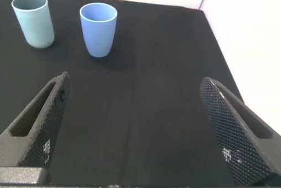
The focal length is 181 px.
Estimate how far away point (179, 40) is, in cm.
51.3
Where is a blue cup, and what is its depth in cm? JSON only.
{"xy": [98, 29], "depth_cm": 36.3}
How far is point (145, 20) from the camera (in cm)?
56.8
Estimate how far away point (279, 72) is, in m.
0.323
